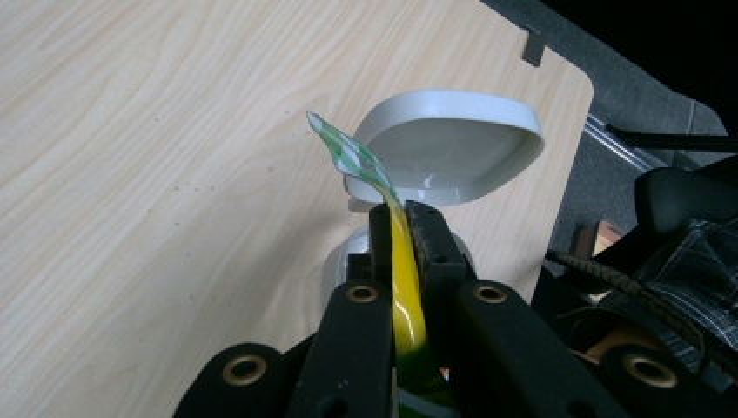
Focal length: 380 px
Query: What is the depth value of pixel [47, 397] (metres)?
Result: About 0.213 m
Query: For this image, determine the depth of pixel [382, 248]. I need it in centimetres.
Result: About 9.0 cm
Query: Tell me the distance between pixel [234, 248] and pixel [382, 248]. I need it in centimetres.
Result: About 20.1 cm
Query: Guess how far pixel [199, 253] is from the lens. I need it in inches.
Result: About 10.1 in
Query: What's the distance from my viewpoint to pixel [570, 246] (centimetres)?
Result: About 110.3 cm
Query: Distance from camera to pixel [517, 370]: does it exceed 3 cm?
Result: Yes
